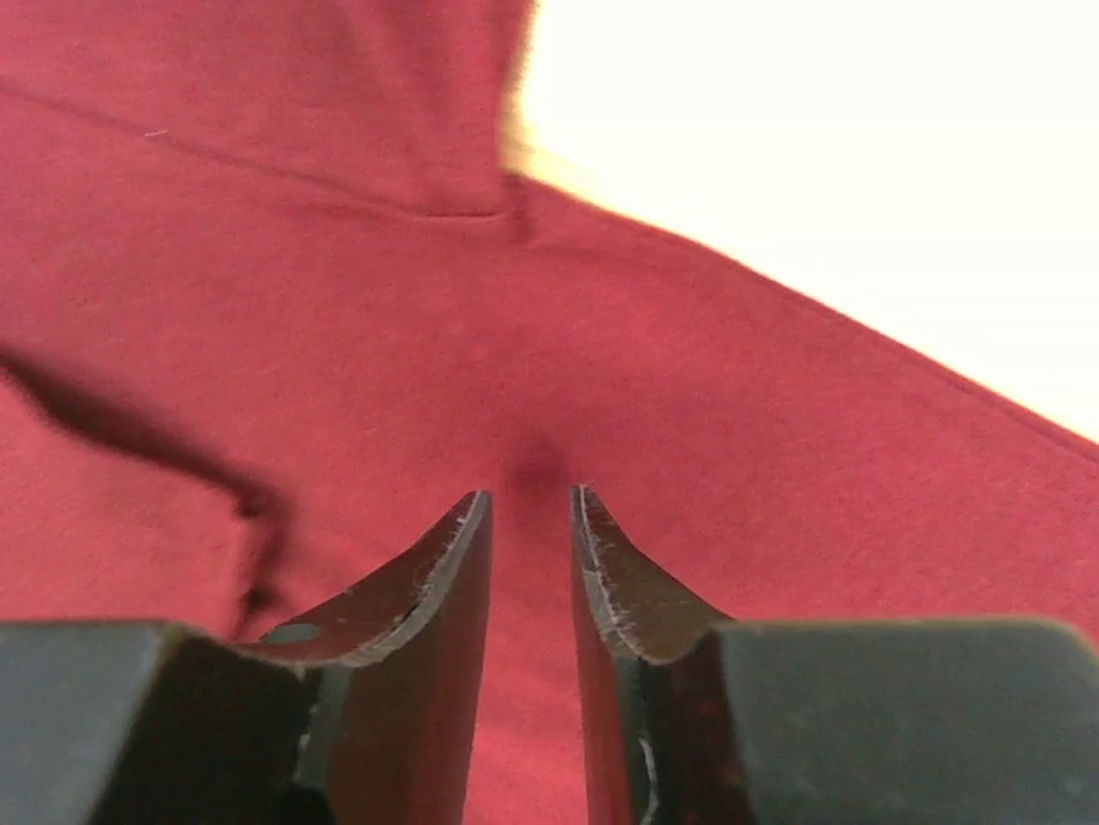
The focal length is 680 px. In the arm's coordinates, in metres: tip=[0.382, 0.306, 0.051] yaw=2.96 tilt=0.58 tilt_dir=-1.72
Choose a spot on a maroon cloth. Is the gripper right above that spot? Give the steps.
Maroon cloth: at (287, 299)
Spot straight below the gripper: (534, 463)
Gap right in the image ≈ -0.058 m
Gap up in the image ≈ 0.043 m
Image right, in the arm's axes = (cos(yaw), sin(yaw)) = (cos(2.96), sin(2.96)) = (-0.984, 0.181)
Image up, in the arm's axes = (-sin(yaw), cos(yaw)) = (-0.181, -0.984)
Move = gap right * image right + gap up * image up = -0.058 * (-0.984, 0.181) + 0.043 * (-0.181, -0.984) = (0.049, -0.053) m
Goal = tip + move = (0.382, 0.306) + (0.049, -0.053) = (0.431, 0.253) m
Distance to move = sqrt(0.049^2 + (-0.053)^2) = 0.072 m
Lined up (within 0.02 m)? 0.072 >= 0.02, so no
